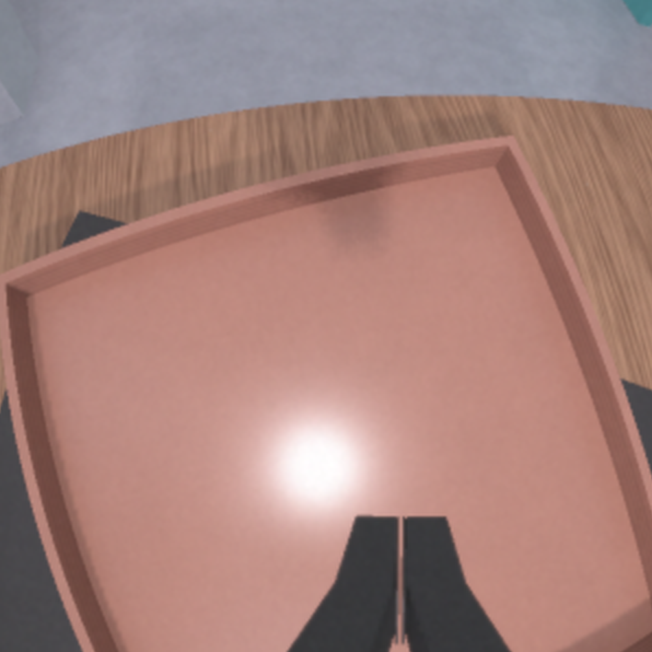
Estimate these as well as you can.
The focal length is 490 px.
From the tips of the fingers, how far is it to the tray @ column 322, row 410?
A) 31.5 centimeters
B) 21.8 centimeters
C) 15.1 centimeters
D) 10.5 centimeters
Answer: D
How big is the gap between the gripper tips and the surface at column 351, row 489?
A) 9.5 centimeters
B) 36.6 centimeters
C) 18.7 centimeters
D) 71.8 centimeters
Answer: A
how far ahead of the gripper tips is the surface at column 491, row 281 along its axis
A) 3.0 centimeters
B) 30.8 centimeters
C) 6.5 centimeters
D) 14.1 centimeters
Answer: D
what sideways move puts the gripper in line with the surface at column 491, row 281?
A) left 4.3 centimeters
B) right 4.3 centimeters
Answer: B
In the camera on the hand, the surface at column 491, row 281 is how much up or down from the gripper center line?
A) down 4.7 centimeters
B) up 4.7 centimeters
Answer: B
